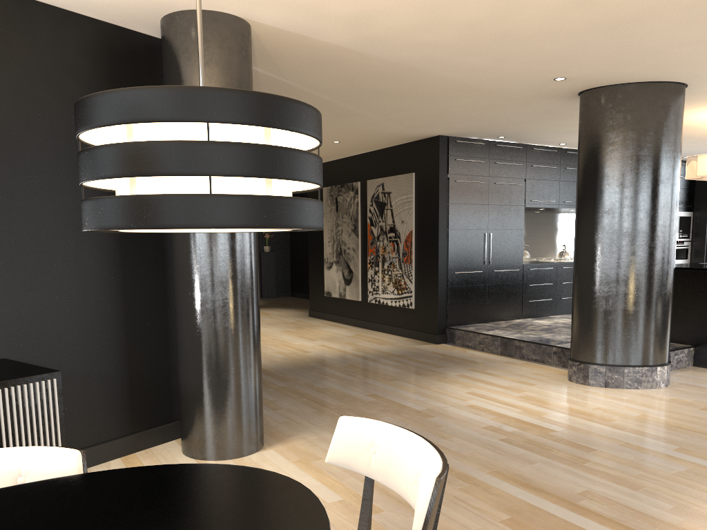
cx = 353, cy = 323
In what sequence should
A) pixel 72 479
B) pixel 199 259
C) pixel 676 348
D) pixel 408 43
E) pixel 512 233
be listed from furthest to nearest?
pixel 512 233
pixel 676 348
pixel 408 43
pixel 199 259
pixel 72 479

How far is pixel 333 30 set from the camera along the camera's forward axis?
392 centimetres

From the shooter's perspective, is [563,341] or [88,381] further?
[563,341]

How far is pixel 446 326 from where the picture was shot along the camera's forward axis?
826cm

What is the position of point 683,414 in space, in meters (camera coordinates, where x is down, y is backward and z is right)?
(0.72, -4.83, 2.61)

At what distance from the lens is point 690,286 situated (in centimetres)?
660

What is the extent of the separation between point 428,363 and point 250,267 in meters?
3.49

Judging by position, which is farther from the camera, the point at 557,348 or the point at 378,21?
the point at 557,348

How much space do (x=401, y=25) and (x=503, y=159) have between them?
494 cm

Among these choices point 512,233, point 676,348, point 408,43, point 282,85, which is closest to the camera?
point 408,43

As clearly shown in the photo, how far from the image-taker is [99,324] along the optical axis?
12.6 ft

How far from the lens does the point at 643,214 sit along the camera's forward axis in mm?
5449

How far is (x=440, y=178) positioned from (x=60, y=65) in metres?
5.25

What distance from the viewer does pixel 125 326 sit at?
3.98m

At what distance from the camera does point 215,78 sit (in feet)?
11.9

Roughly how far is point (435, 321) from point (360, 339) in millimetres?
1149

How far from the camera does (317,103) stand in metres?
5.98

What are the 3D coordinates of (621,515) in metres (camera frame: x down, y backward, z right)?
(0.97, -3.09, 1.35)

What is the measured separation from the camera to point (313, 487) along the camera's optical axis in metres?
3.47

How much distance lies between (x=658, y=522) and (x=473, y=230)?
5.75 meters

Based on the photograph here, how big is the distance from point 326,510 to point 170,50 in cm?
281

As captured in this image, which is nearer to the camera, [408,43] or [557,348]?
[408,43]

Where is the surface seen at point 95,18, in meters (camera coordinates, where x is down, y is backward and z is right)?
(-1.83, -3.67, -1.55)
